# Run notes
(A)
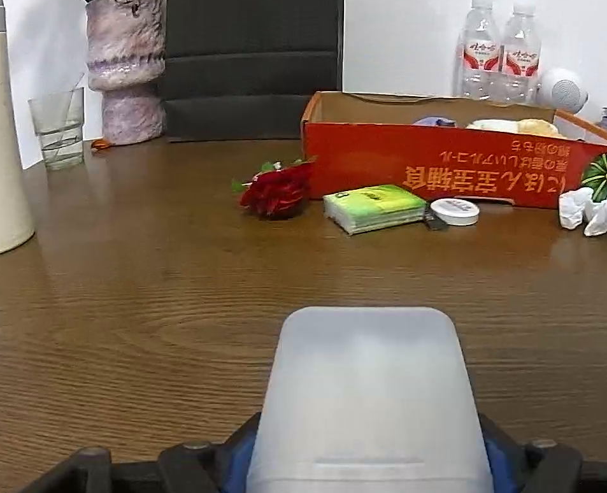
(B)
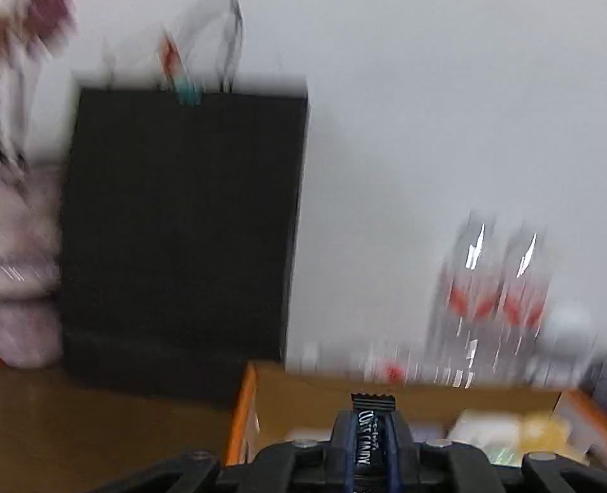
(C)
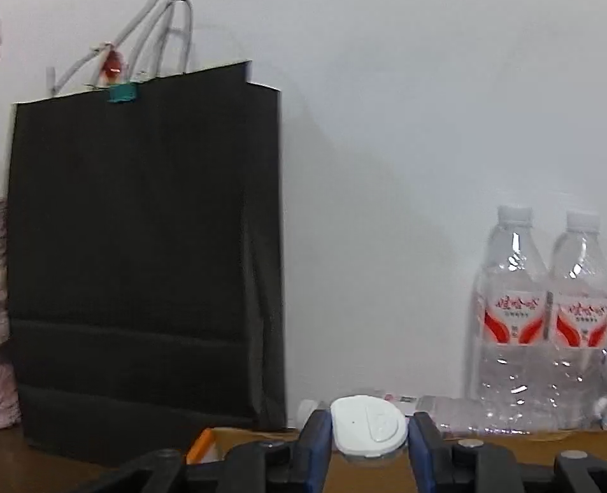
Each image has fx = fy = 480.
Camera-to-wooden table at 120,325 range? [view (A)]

258 mm

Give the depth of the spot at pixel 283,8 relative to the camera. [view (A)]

597 mm

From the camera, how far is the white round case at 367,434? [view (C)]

137 mm

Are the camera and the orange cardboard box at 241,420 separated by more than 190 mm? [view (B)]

yep

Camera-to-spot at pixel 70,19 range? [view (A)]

734 mm

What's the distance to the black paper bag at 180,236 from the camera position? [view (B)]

458 mm

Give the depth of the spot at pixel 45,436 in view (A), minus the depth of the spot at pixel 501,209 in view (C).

-211 mm

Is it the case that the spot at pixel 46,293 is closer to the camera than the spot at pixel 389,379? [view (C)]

yep

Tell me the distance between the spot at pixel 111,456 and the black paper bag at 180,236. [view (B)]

219 mm

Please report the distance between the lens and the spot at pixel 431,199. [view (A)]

414 mm

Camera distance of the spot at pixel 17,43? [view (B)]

378 mm

